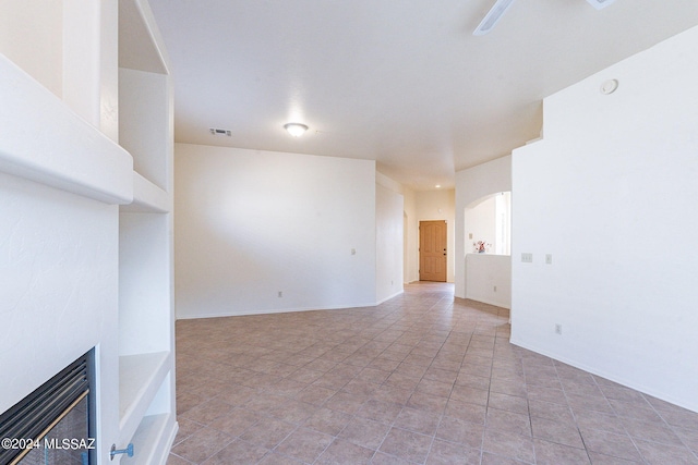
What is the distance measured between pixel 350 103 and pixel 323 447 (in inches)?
132

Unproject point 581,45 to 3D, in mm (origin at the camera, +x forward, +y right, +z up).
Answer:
(2529, 1965, 1583)

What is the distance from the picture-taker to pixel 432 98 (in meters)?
3.40

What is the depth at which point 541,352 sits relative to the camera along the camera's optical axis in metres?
3.52

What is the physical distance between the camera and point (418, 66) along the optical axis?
2789 mm

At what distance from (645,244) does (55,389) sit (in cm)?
383

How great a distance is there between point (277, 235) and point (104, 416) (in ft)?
15.0

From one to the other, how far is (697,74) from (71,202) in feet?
13.0

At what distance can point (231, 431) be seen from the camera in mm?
2104

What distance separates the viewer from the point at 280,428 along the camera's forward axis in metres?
2.14

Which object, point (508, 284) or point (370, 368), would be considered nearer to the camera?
point (370, 368)

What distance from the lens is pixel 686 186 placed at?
7.82 feet

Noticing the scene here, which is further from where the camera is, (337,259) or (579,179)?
(337,259)

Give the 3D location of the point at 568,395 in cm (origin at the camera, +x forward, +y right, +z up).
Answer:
(257, 189, -141)

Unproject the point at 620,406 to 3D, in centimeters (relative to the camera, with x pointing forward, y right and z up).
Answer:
(239, 216, -139)

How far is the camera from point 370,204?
6086mm

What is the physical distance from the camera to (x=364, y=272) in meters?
6.10

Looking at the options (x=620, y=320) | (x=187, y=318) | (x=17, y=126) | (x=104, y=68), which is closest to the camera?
(x=17, y=126)

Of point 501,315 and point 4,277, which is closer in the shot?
point 4,277

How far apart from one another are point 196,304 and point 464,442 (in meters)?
4.65

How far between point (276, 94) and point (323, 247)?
3.09 m

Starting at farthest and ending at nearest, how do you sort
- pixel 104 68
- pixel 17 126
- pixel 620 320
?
pixel 620 320 > pixel 104 68 > pixel 17 126

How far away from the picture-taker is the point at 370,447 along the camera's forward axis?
6.37 ft
